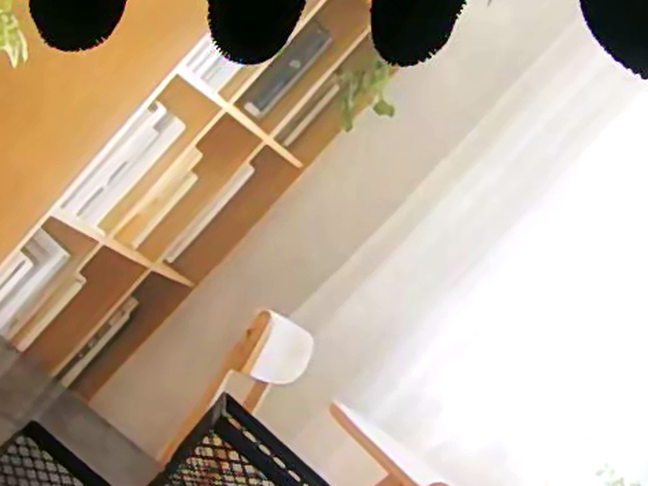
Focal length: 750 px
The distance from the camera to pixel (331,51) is 492 mm.
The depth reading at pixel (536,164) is 521 mm.
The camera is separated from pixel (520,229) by 529 mm.
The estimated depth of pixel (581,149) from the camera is 521 mm.
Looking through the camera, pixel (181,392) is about 539 mm away.
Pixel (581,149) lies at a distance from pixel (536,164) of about 33 mm.
